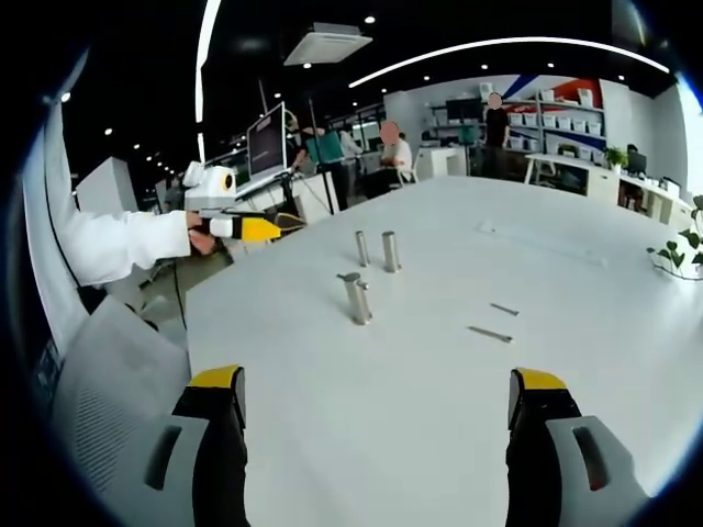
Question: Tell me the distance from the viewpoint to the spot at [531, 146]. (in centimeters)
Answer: It's roughly 347.0 cm from the lens.

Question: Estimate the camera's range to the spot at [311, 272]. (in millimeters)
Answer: Roughly 423 mm.

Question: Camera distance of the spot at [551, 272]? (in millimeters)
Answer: I'd say 284 mm.

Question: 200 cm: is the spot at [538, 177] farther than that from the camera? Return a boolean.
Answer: True

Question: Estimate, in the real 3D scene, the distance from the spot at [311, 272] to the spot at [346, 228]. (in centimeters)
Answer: About 20.9 cm.

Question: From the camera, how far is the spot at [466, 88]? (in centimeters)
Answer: The depth is 384.7 cm.

